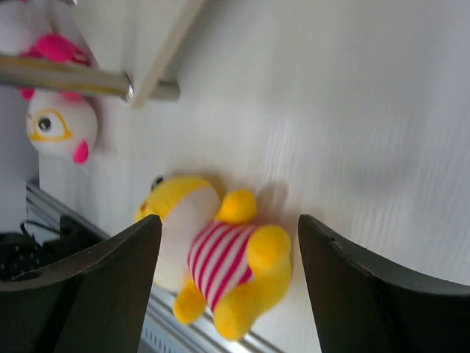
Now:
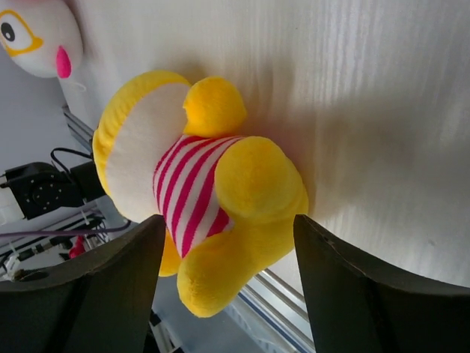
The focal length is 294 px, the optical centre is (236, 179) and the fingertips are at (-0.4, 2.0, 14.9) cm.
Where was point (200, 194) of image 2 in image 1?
[234, 259]
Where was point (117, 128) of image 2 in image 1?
[166, 211]
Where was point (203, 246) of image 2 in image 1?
[235, 291]
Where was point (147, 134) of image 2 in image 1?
[189, 217]
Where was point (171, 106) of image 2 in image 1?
[206, 201]
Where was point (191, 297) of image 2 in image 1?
[231, 322]
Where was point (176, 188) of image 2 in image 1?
[214, 254]
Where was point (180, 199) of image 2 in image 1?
[218, 261]
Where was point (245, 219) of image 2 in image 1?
[263, 274]
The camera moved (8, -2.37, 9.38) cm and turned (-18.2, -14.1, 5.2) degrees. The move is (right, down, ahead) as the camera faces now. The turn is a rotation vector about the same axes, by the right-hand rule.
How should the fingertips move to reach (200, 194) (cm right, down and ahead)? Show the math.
In image 1: (234, 259)
Lens distortion: small
Without the rotation = (234, 259) rotated by (18.2, 14.1, -5.2) degrees = (310, 161)
Shift in x = 310 - 200 = 110 px
Pixels from centre = 310 - 236 = 74 px
Depth = (focal length × move right - pixels from centre × move ahead) / shift = (294 × 8 - 74 × 9.38) / 110 = (2352 - 694.12) / 110 = 1657.88 / 110 = 15.1 cm
Right of the camera = (x - centre x) × depth / focal length = (200 - 236) × 15.1 / 294 = -1.8 cm
Down from the camera = (y - centre y) × depth / focal length = (194 - 179) × 15.1 / 294 = 0.8 cm
Offset = (right, down, depth) - fingertips = (-1.8, 0.8, 15.1) - (-0.4, 2.0, 14.9) = (-1.4, -1.2, 0.2) cm
Between the fingers? maybe
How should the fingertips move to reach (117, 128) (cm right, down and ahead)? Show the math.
In image 1: (166, 211)
Lens distortion: small
Without the rotation = (166, 211) rotated by (18.2, 14.1, -5.2) degrees = (239, 120)
Shift in x = 239 - 117 = 122 px
Pixels from centre = 239 - 236 = 3 px
Depth = (focal length × move right - pixels from centre × move ahead) / shift = (294 × 8 - 3 × 9.38) / 122 = (2352 - 28.14) / 122 = 2323.86 / 122 = 19.0 cm
Right of the camera = (x - centre x) × depth / focal length = (117 - 236) × 19.0 / 294 = -7.7 cm
Down from the camera = (y - centre y) × depth / focal length = (128 - 179) × 19.0 / 294 = -3.3 cm
Offset = (right, down, depth) - fingertips = (-7.7, -3.3, 19.0) - (-0.4, 2.0, 14.9) = (-7.3, -5.3, 4.1) cm
Between the fingers? no
